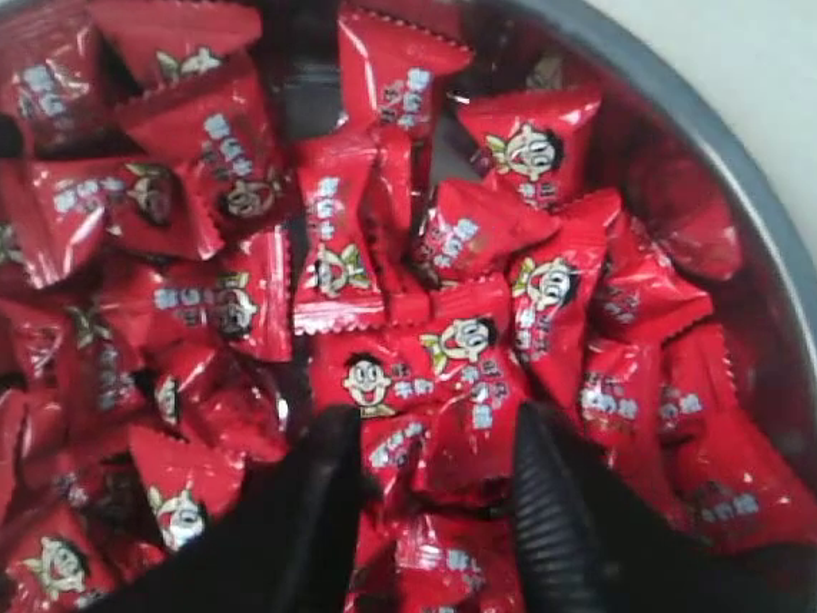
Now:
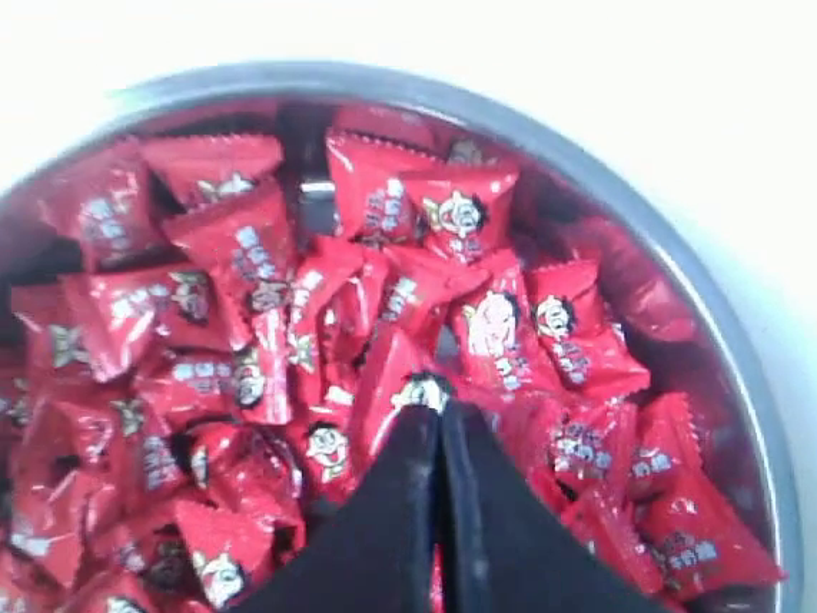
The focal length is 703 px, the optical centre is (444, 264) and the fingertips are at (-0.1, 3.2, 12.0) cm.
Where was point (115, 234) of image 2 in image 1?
[58, 111]
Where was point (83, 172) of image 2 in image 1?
[18, 33]
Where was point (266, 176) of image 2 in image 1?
[239, 53]
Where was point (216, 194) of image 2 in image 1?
[178, 71]
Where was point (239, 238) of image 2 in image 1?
[208, 127]
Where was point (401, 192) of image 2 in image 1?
[423, 86]
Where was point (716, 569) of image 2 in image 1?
[757, 524]
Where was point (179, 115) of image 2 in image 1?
out of view
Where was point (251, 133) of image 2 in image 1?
out of view
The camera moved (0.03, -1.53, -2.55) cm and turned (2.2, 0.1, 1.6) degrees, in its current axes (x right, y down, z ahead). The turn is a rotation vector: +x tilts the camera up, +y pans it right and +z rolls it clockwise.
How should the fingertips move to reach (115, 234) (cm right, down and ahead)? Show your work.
Match in image 1: (58, 111)
Lens distortion: small
With the camera's turn undone = (58, 111) rotated by (-2.2, -0.1, -1.6) degrees = (55, 150)
Shift in y = 150 − 234 = -84 px
Pixels from centre = 150 − 264 = -114 px
Depth = (focal length × move down − pixels from centre × move ahead) / shift = (703 × (-1.53) − (-114) × (-2.55)) / (-84) = (-1075.59 − 290.7) / (-84) = -1366.29 / (-84) = 16.3 cm
Right of the camera = (x − centre x) × depth / focal length = (115 − 444) × 16.3 / 703 = -7.6 cm
Down from the camera = (y − centre y) × depth / focal length = (234 − 264) × 16.3 / 703 = -0.7 cm
From the fingertips = (right, down, depth) − fingertips = (-7.6, -0.7, 16.3) − (-0.1, 3.2, 12.0) = (-7.5, -3.9, 4.3) cm
Is that point where the fingertips would close? no
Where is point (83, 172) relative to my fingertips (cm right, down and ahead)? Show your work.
Match in image 1: (18, 33)
Lens distortion: small
With the camera's turn undone = (18, 33) rotated by (-2.2, -0.1, -1.6) degrees = (15, 74)
Shift in y = 74 − 172 = -98 px
Pixels from centre = 74 − 264 = -190 px
Depth = (focal length × move down − pixels from centre × move ahead) / shift = (703 × (-1.53) − (-190) × (-2.55)) / (-98) = (-1075.59 − 484.5) / (-98) = -1560.09 / (-98) = 15.9 cm
Right of the camera = (x − centre x) × depth / focal length = (83 − 444) × 15.9 / 703 = -8.2 cm
Down from the camera = (y − centre y) × depth / focal length = (172 − 264) × 15.9 / 703 = -2.1 cm
From the fingertips = (right, down, depth) − fingertips = (-8.2, -2.1, 15.9) − (-0.1, 3.2, 12.0) = (-8.1, -5.3, 3.9) cm
Is that point where the fingertips would close? no
